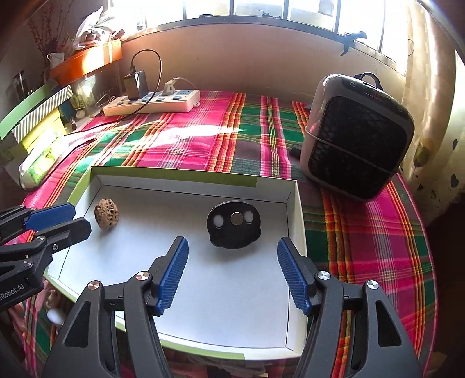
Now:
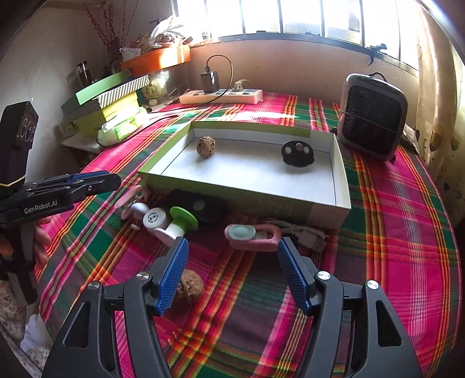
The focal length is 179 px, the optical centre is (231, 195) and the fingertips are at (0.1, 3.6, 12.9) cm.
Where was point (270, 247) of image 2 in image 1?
out of view
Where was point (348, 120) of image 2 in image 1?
[320, 149]
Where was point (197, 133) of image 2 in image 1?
[103, 180]
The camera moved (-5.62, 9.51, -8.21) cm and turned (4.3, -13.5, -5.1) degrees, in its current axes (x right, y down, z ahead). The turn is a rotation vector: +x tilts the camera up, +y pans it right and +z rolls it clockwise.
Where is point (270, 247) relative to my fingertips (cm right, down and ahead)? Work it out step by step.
In image 1: out of view, so can't triangulate
Depth ≈ 14.5 cm
Right of the camera ≈ 3.4 cm
Down from the camera ≈ 4.4 cm
Offset = (right, down, depth) - fingertips = (3.4, 4.4, 14.5) - (0.1, 3.6, 12.9) = (3.3, 0.8, 1.6) cm
Between the fingers? maybe
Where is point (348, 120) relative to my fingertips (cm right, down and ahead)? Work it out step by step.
In image 1: (320, 149)
Lens distortion: too large to triangulate
Depth ≈ 22.4 cm
Right of the camera ≈ 19.0 cm
Down from the camera ≈ -12.1 cm
Offset = (right, down, depth) - fingertips = (19.0, -12.1, 22.4) - (0.1, 3.6, 12.9) = (18.9, -15.7, 9.5) cm
Between the fingers? no
